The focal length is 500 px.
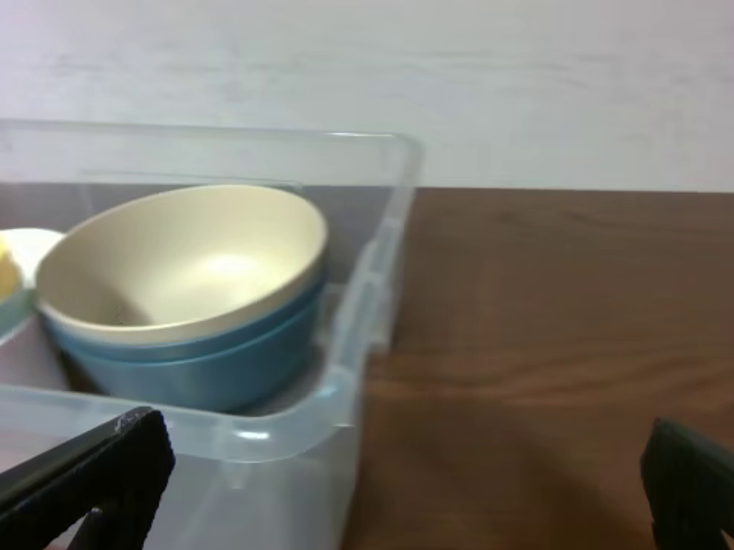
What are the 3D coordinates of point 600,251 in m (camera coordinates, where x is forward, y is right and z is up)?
(0.470, 0.228, 0.023)

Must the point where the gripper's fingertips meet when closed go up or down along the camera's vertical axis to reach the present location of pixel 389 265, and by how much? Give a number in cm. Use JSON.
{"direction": "up", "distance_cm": 3.9}

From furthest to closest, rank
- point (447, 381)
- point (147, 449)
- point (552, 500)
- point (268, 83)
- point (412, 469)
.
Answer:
1. point (268, 83)
2. point (447, 381)
3. point (412, 469)
4. point (552, 500)
5. point (147, 449)

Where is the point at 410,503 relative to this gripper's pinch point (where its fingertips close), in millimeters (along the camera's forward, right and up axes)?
(172, 18, -89)

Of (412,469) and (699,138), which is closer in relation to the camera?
(412,469)

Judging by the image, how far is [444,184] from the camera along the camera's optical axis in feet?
1.96

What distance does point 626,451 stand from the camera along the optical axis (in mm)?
282

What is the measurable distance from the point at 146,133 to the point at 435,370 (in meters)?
0.29

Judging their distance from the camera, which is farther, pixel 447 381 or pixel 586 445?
pixel 447 381

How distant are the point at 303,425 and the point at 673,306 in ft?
1.21

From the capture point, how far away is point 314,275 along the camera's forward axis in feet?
0.95

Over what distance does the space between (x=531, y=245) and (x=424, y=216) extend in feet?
0.41

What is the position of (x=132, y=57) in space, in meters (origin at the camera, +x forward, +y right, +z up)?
(0.569, -0.262, 0.245)

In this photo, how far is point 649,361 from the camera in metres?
0.34

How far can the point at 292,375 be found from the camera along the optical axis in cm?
30.8

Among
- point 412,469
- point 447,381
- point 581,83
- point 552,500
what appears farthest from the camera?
point 581,83

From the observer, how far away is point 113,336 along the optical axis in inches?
9.73

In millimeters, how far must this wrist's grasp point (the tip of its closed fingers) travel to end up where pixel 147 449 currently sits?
46

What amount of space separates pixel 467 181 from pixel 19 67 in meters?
0.54

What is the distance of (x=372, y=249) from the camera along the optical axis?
0.753ft

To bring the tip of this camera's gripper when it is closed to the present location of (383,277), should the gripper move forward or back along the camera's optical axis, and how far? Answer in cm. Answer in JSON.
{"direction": "forward", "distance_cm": 11.7}

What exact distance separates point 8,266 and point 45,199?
0.772ft

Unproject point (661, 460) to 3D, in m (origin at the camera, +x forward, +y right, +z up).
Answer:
(0.086, 0.053, -0.034)

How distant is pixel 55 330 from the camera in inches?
10.39

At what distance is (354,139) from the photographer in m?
0.36

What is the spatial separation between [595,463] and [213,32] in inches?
21.34

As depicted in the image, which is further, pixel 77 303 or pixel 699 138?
pixel 699 138
